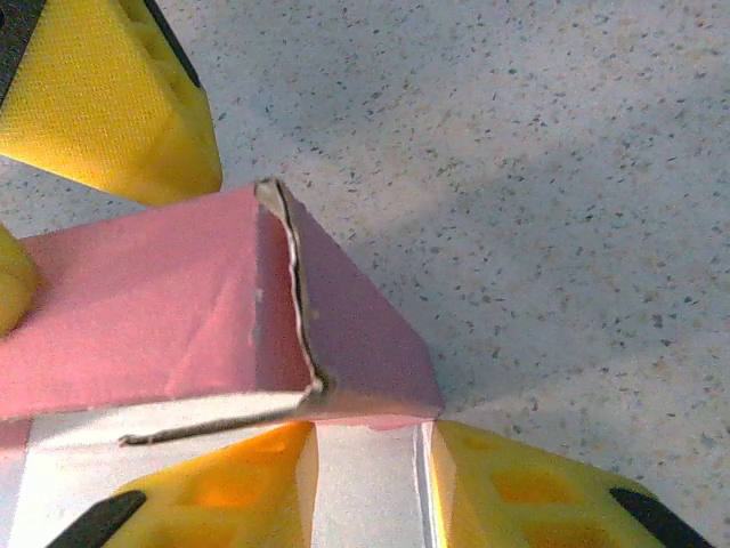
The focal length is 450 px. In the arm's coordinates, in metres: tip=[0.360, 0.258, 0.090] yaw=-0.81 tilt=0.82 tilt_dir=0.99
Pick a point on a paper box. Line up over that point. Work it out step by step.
Paper box: pixel (219, 293)
Going straight down, the gripper lands at: (423, 439)
Error right in the image: about -0.008 m
Error up in the image: about 0.018 m
Image right, in the arm's axes = (cos(yaw), sin(yaw)) = (cos(-0.81), sin(-0.81)) = (0.689, -0.724)
Image up, in the arm's axes = (-sin(yaw), cos(yaw)) = (0.724, 0.689)
Move = error right * image right + error up * image up = -0.008 * (0.689, -0.724) + 0.018 * (0.724, 0.689) = (0.008, 0.018) m
New position = tip + move = (0.360, 0.258) + (0.008, 0.018) = (0.368, 0.276) m
Distance to move = sqrt(0.008^2 + 0.018^2) = 0.01970 m
Lined up before moving (within 0.02 m)? 0.01970 < 0.02, so yes
